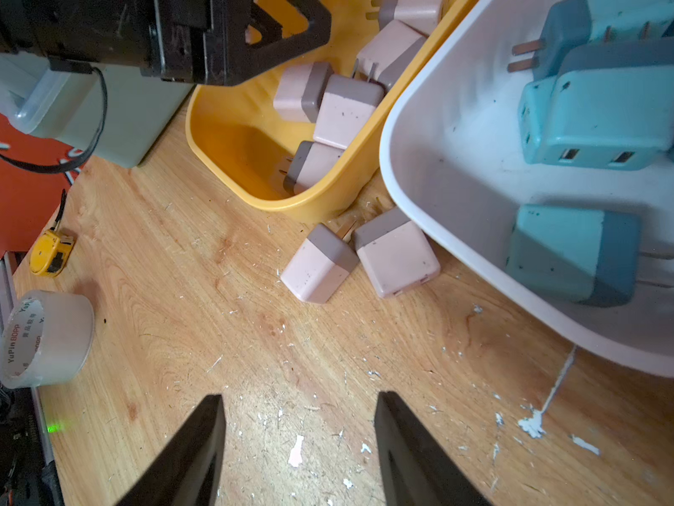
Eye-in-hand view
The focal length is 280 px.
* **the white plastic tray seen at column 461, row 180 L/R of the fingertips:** right
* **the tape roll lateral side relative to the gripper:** left
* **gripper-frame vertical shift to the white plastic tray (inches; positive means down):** -1.6
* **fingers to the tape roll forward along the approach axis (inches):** 6.1
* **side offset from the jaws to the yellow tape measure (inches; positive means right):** -13.1
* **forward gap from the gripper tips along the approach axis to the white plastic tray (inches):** 5.1
